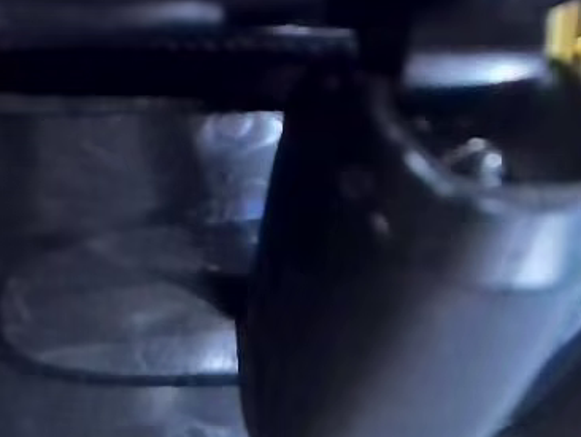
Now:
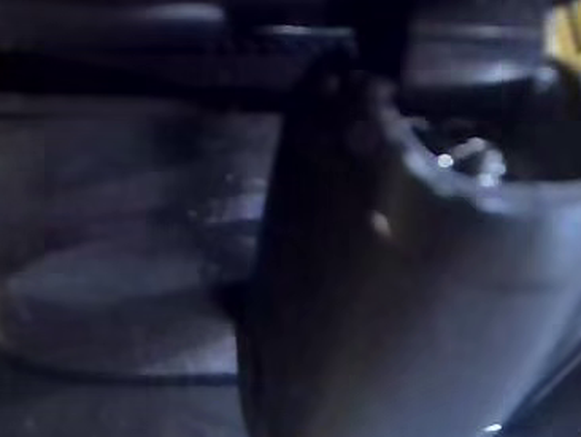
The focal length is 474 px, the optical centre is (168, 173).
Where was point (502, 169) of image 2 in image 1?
on the gripper
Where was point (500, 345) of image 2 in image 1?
on the gripper
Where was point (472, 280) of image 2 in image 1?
on the gripper
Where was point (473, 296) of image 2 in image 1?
on the gripper
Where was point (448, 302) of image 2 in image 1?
on the gripper
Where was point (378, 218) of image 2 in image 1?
on the gripper
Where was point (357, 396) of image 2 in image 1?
on the gripper
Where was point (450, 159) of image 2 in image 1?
on the gripper
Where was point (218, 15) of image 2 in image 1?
on the gripper
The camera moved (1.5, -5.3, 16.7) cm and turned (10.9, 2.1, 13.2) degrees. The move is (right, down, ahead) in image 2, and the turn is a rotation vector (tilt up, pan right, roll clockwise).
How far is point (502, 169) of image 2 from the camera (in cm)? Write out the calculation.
Same point in image 1: it moves with the camera, so can't triangulate
Depth ≈ 5.2 cm
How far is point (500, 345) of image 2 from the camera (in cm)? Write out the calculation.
Same point in image 1: it moves with the camera, so can't triangulate
Depth ≈ 5.5 cm
